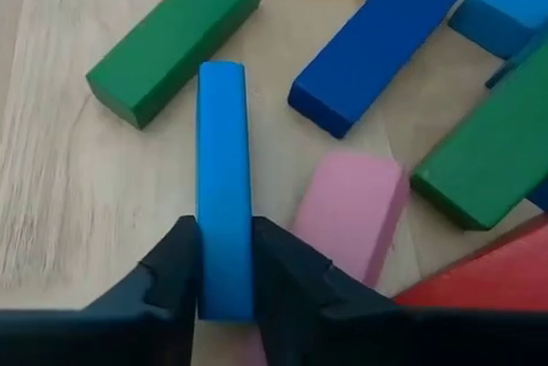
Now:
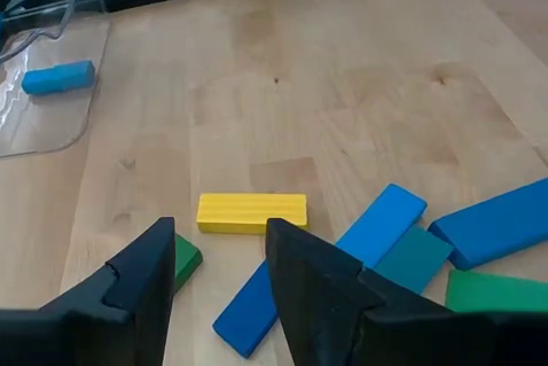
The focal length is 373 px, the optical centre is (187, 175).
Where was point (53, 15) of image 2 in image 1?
out of view
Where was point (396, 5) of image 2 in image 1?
out of view
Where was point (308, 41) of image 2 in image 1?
out of view
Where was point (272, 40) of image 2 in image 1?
out of view
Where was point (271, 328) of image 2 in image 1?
[378, 98]
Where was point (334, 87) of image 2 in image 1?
out of view
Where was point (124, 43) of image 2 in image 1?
out of view
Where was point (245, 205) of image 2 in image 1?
out of view
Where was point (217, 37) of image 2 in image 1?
out of view
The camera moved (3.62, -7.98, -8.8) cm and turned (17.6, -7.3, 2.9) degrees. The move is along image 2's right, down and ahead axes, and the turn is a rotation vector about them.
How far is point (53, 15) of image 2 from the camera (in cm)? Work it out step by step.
Match in image 1: out of view, so can't triangulate
Depth ≈ 49.2 cm
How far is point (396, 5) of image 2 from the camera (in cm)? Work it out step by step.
Match in image 1: out of view, so can't triangulate
Depth ≈ 36.6 cm
